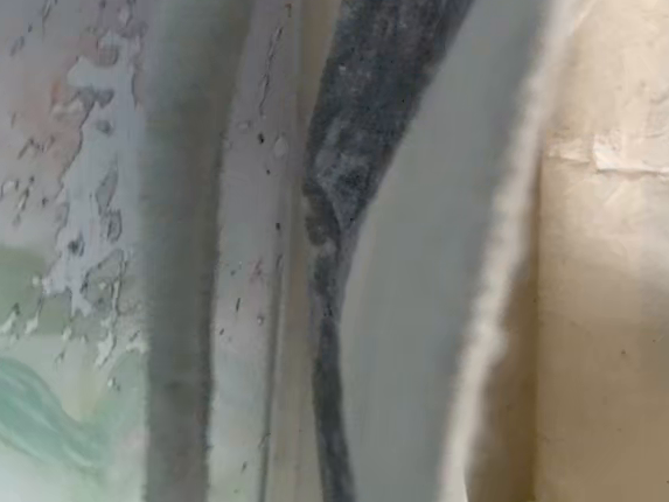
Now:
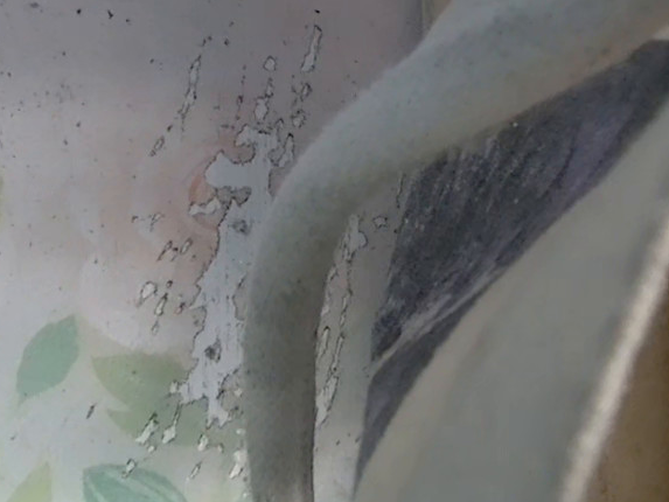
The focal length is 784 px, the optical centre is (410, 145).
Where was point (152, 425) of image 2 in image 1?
[14, 316]
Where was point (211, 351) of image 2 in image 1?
[74, 246]
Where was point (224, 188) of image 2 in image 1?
[87, 89]
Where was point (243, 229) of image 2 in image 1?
[106, 129]
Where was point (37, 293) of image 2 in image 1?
out of view
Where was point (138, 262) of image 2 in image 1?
out of view
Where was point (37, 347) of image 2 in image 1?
out of view
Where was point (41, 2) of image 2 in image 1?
out of view
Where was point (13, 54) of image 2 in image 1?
out of view
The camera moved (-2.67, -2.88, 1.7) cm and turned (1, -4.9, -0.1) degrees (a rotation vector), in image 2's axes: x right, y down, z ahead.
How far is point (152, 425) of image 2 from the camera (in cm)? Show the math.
In image 1: (14, 316)
Lens distortion: small, but non-square pixels can throw off triangulation
Estimated depth ≈ 26.2 cm
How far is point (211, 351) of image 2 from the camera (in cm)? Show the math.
In image 1: (74, 246)
Lens distortion: small, but non-square pixels can throw off triangulation
Estimated depth ≈ 26.9 cm
